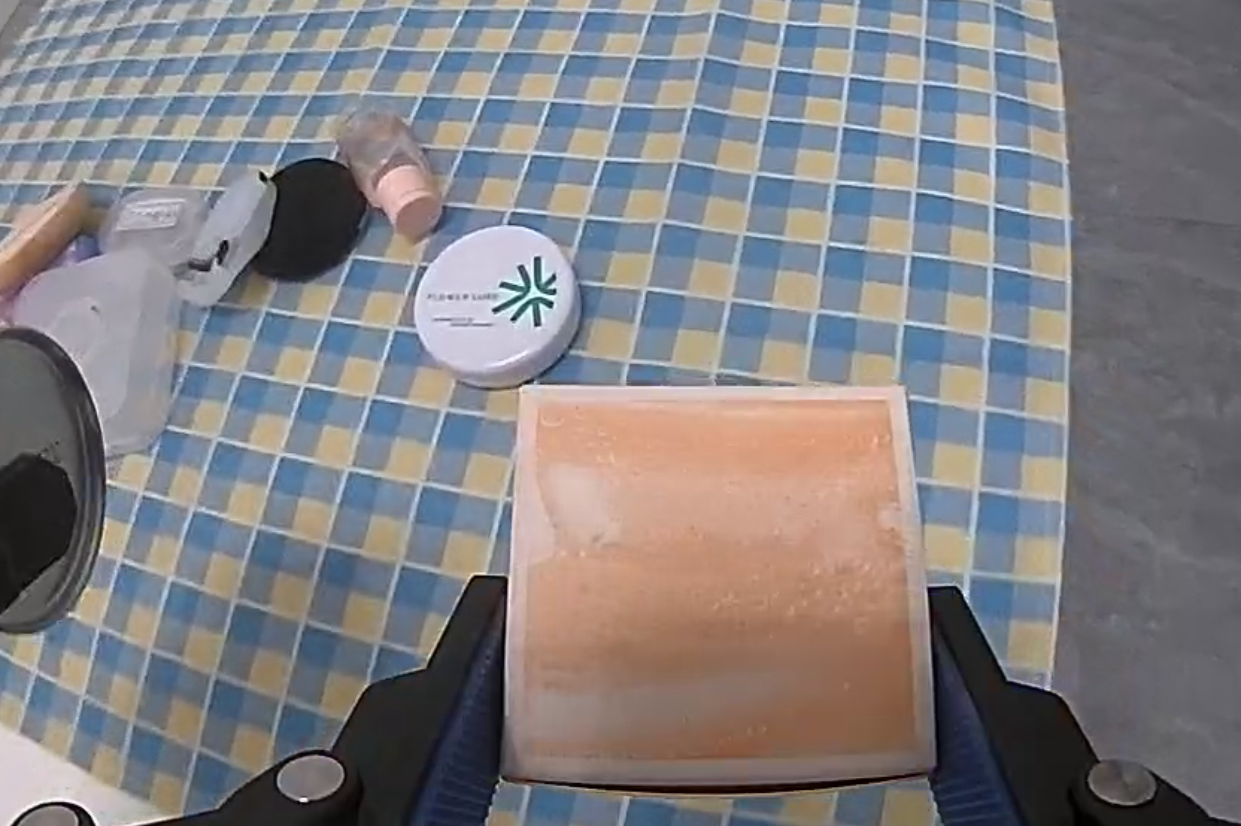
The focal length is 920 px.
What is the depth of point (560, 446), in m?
0.112
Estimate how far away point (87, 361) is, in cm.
29.8
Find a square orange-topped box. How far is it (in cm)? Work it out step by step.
Pixel: (713, 555)
Edges: (508, 586), (923, 589)
Apparent size = √((923 − 508)² + (589 − 586)²) = 415 px
True size ≈ 4.9 cm
Distance = focal length × true size ÷ apparent size = 920 × 4.9 ÷ 415 = 10.9 cm
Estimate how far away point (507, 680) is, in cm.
9.9
